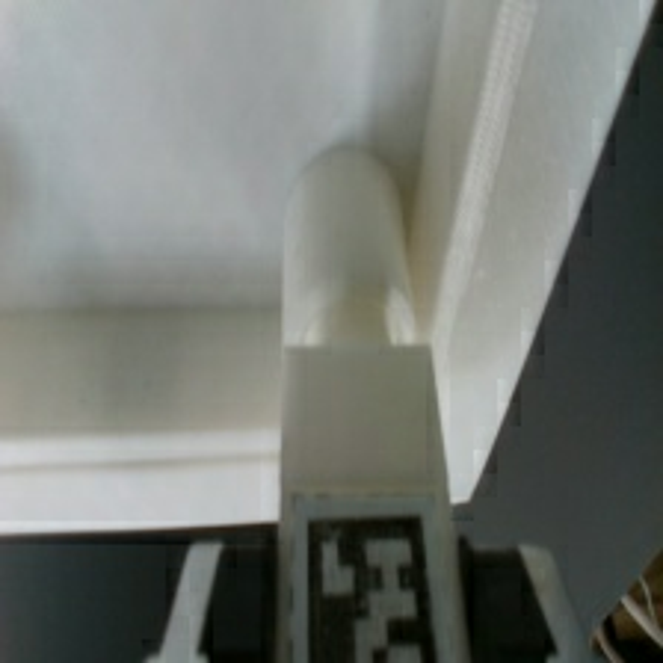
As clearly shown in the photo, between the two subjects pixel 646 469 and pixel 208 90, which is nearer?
pixel 208 90

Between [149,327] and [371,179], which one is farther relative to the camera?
[149,327]

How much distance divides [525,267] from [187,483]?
0.317 feet

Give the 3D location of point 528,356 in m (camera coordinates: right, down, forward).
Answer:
(0.069, 0.006, 0.169)

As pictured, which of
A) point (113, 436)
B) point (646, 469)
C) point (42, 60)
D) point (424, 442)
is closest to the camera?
point (424, 442)

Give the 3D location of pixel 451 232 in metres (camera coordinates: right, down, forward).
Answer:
(0.024, -0.011, 0.099)

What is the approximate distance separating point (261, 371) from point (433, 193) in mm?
56

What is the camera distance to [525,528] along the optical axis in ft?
0.76

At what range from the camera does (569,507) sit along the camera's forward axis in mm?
226

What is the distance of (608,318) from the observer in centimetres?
16.3

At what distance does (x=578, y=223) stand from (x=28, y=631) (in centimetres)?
28.1

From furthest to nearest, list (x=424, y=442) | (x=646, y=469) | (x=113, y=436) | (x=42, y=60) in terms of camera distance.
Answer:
(x=646, y=469)
(x=113, y=436)
(x=42, y=60)
(x=424, y=442)

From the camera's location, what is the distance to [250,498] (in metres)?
0.14

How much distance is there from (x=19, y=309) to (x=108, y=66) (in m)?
0.06

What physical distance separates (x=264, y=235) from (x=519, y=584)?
0.08m

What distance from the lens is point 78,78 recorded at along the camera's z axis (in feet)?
0.35

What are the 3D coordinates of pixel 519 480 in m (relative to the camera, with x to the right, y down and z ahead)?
(0.082, 0.039, 0.210)

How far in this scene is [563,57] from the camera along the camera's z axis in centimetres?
8.2

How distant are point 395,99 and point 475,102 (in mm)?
31

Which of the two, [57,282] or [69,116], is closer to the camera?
[69,116]

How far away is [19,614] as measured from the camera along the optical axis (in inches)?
9.30

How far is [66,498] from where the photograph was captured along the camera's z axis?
134 millimetres

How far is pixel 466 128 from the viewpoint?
0.09 meters
